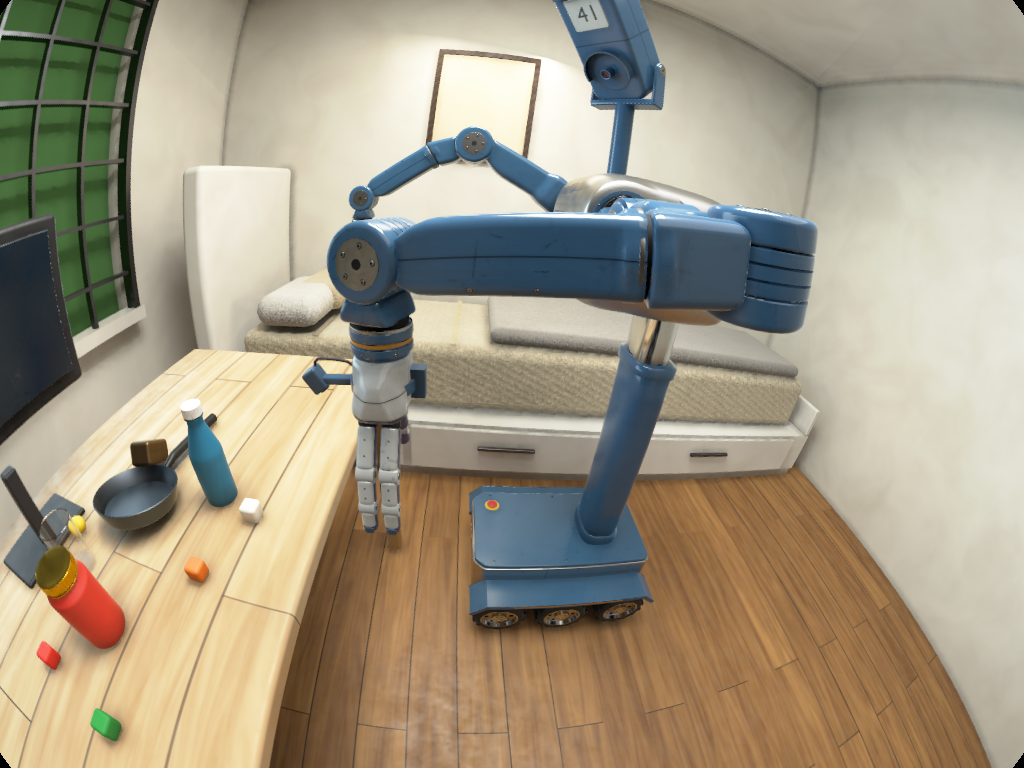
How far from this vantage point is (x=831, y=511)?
1.653 meters

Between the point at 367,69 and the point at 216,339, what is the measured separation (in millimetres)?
1605

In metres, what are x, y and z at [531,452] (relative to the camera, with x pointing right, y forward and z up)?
(0.084, 1.622, -0.295)

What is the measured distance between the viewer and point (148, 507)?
391mm

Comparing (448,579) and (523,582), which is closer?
(523,582)

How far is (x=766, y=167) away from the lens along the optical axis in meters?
1.837

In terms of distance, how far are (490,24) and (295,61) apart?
1.123 m

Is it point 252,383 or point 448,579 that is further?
point 448,579

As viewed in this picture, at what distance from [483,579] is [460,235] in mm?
1042

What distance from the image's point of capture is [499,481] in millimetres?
1722

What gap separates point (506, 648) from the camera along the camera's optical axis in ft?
3.275

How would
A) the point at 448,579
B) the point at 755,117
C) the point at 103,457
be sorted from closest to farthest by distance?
the point at 103,457
the point at 448,579
the point at 755,117

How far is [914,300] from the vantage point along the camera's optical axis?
1175 millimetres

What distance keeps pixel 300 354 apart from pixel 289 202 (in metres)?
1.029

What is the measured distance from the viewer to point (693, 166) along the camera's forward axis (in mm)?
1850

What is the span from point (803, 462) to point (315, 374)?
9.138ft

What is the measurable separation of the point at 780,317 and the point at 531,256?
188 millimetres

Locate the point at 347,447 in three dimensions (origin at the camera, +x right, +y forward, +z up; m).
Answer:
(-0.312, 0.669, -0.120)

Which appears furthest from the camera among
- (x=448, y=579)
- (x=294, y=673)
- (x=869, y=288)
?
(x=869, y=288)

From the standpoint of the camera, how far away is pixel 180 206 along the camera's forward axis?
132.4 centimetres

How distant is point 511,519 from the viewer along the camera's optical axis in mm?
1179

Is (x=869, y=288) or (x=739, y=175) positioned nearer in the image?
(x=869, y=288)

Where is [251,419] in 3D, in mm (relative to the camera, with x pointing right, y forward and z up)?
(-560, 684, -76)
